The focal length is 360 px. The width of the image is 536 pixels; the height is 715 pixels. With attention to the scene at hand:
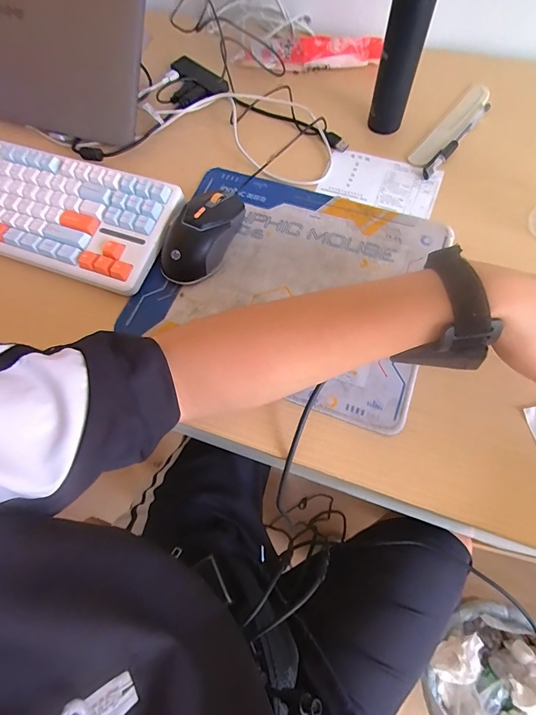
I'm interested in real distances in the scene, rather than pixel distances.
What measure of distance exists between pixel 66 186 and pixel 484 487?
1.688 feet

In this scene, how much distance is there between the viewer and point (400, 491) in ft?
0.999

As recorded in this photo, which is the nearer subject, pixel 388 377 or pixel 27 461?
pixel 27 461

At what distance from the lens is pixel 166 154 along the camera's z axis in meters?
0.493

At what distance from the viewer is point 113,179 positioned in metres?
0.402

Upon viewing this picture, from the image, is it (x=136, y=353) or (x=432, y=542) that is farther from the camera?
(x=432, y=542)

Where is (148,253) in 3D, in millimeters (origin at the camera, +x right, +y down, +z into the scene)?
(-126, -109, 379)

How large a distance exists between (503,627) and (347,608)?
18.48 inches

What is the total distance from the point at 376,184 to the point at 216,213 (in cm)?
19.6

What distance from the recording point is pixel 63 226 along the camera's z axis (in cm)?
39.6

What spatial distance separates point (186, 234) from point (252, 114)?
0.242 meters

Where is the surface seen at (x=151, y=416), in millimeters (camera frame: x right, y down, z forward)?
(-84, 42, 259)

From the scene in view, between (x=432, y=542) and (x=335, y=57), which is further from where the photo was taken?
(x=335, y=57)

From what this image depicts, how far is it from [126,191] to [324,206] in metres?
0.222

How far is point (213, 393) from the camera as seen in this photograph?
0.273 m

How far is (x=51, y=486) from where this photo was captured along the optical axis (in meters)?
0.210

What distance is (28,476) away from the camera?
0.204m

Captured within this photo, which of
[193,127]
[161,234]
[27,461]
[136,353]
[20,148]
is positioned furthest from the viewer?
[193,127]

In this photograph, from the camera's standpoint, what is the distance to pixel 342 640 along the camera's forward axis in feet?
1.347

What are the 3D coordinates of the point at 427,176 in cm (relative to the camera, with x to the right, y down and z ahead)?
(18.6, -21.1, 42.1)

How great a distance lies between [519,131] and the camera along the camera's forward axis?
450 mm

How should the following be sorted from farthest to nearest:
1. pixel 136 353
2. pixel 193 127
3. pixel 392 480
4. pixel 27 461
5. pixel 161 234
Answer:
pixel 193 127 > pixel 161 234 > pixel 392 480 > pixel 136 353 > pixel 27 461

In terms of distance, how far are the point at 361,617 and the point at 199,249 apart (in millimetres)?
453
